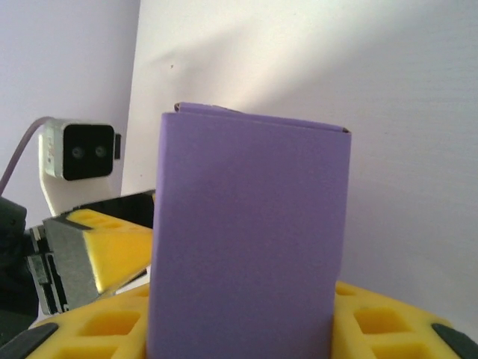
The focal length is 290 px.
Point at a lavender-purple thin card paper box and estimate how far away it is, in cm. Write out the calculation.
Location: (249, 232)
Edges: (154, 229), (342, 243)
Size in the image = √((342 - 154)² + (243 - 229)²) = 189 px
Physical size ≈ 4.1 cm
Depth = focal length · physical size / size in the image = 290 · 4.1 / 189 = 6.3 cm
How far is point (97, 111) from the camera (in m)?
0.60
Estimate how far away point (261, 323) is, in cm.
6.2
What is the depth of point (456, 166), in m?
0.10
